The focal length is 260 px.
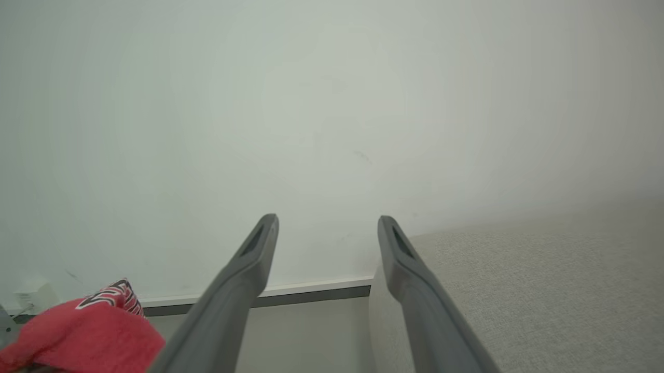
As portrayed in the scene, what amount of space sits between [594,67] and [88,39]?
1095 millimetres

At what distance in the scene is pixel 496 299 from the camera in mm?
277

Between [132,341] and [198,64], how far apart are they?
531 mm

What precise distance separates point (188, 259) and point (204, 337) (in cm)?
76.7

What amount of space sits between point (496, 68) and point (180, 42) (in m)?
0.665

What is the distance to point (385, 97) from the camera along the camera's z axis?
0.553 meters

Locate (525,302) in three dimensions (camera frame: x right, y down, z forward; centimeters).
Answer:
(20.7, 10.1, 26.3)

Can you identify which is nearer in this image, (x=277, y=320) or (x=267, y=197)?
(x=267, y=197)

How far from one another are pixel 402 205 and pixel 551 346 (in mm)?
462

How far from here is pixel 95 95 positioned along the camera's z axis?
21.29 inches

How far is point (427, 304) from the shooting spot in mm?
70

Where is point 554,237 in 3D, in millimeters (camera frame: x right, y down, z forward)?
(310, 41, 341)

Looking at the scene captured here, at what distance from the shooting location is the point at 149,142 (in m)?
0.584

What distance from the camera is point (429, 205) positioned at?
66.2cm

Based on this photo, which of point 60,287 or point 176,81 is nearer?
point 176,81

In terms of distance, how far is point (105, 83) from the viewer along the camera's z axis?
1.746ft

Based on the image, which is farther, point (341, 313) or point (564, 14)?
point (341, 313)

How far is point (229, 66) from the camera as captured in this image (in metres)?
0.525

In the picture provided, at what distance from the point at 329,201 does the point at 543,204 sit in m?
0.580

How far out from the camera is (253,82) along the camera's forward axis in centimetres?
53.8

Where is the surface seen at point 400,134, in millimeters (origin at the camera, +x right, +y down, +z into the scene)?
(160, -169, 587)
